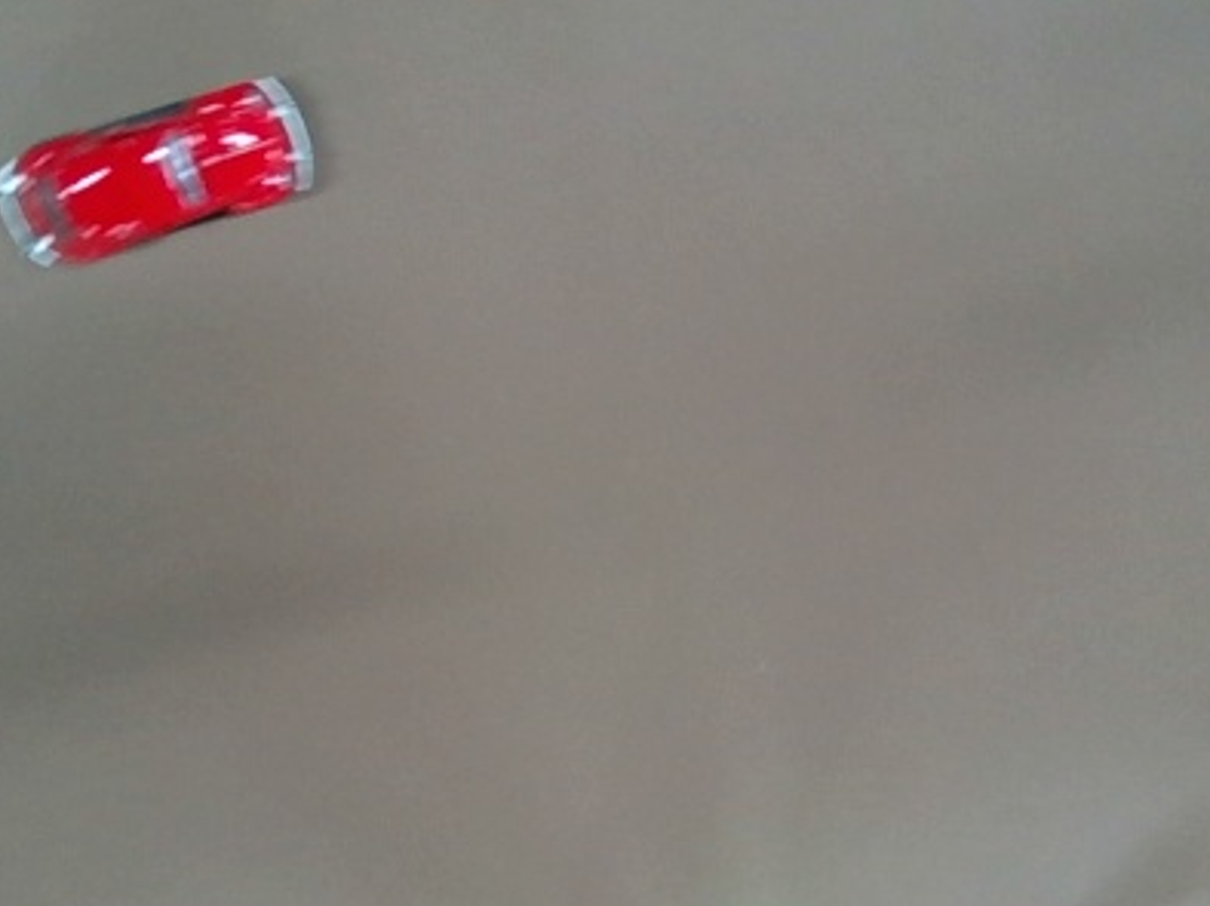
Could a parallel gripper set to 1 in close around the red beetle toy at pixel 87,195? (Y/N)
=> N
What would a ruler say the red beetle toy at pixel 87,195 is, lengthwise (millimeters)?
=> About 127 mm
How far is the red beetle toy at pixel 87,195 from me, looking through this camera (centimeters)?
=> About 44.9 cm
